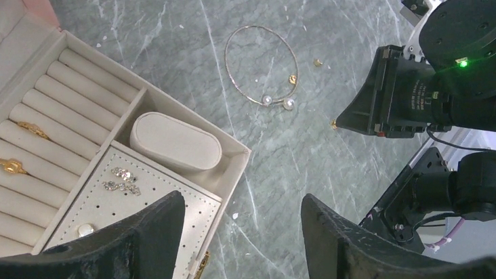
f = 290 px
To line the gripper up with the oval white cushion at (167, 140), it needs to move 6.1cm left.
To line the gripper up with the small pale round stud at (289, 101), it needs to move 5.1cm right.
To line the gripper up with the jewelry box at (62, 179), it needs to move 12.9cm left.
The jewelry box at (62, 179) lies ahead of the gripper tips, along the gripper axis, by 3.8cm.
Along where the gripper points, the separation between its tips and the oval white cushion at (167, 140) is 7.5cm.
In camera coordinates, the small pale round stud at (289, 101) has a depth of 38.5cm.
